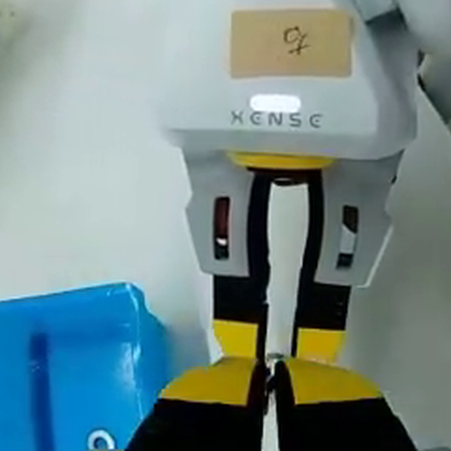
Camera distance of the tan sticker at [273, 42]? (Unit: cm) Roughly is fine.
approximately 8 cm

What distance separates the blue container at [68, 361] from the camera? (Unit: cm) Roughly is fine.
approximately 23 cm

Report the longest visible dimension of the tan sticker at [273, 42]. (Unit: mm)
approximately 25 mm

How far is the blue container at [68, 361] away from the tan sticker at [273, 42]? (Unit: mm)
approximately 252 mm

